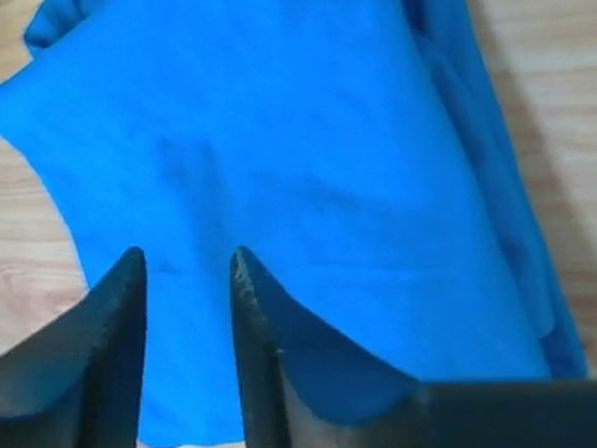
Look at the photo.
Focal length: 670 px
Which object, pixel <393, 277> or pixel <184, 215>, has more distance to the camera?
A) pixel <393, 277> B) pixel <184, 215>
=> B
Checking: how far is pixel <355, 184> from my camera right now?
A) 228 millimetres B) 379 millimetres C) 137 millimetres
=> A
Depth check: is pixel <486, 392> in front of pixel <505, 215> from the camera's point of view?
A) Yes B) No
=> A
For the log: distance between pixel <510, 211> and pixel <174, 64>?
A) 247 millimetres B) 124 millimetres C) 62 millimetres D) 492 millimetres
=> B
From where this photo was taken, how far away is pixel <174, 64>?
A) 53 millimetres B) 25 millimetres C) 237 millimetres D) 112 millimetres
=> C
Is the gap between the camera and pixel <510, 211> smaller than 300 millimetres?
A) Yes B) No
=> A
